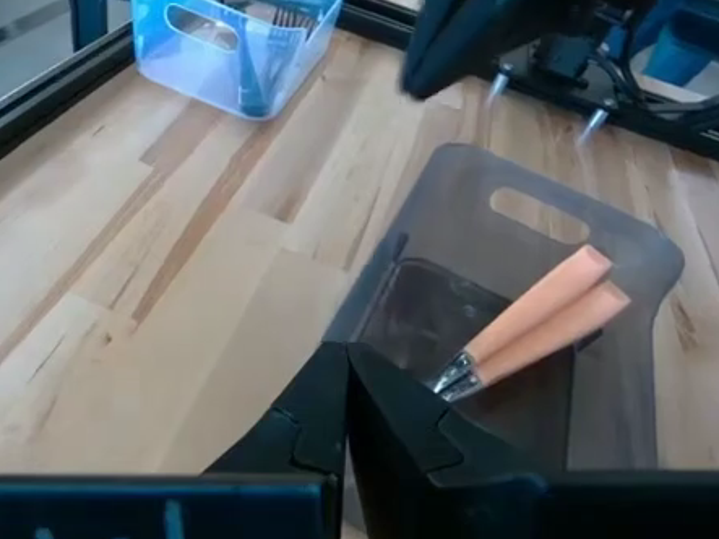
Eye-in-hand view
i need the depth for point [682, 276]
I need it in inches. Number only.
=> 16.7
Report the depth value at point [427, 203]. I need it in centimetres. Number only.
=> 40.0
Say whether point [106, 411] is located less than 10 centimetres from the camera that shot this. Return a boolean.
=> False
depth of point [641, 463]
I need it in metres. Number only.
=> 0.292
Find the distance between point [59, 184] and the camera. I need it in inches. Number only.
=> 12.0
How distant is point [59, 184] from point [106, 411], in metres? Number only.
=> 0.161
